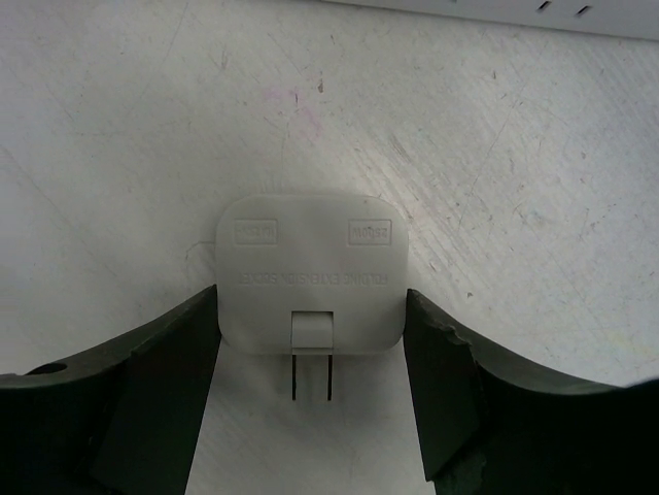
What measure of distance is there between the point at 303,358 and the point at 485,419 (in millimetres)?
98

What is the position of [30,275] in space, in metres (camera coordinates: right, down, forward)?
(-0.117, 0.009, 0.156)

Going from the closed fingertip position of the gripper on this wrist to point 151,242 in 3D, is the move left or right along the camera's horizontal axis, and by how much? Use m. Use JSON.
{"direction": "left", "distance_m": 0.062}

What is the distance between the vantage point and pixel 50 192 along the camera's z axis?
0.499ft

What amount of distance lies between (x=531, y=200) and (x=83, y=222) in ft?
0.56

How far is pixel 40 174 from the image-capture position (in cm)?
15.2

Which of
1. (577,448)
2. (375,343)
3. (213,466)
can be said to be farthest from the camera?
(213,466)

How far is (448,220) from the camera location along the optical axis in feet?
0.51

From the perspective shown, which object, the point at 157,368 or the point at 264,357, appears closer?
the point at 157,368

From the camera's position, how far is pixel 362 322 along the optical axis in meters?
0.14

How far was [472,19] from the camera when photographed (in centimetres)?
14.6

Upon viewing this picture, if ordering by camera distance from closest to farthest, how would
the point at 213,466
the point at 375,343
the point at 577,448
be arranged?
the point at 577,448 < the point at 375,343 < the point at 213,466

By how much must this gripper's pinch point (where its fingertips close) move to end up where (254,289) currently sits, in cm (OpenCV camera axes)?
(-1.9, -0.5, -1.4)

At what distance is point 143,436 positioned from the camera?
0.08 metres

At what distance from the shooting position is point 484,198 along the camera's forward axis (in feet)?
0.50

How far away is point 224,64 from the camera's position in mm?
147

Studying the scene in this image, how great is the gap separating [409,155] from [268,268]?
0.07 m

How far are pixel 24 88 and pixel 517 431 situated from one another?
188 mm

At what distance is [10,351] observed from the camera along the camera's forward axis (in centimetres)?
15.9

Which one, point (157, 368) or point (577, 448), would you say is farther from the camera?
point (157, 368)

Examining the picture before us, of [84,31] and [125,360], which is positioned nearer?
[125,360]

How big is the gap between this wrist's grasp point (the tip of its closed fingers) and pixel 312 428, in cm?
5.6

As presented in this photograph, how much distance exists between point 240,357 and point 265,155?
79 millimetres

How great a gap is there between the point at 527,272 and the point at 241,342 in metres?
0.11

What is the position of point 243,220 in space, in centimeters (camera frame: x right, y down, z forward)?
(-2.9, -1.1, 13.4)

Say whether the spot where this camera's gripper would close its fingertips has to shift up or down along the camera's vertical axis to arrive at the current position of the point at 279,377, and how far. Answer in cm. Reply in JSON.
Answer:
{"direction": "down", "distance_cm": 3.3}

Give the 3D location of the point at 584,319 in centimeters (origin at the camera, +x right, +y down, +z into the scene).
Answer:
(10.1, 2.6, 15.8)
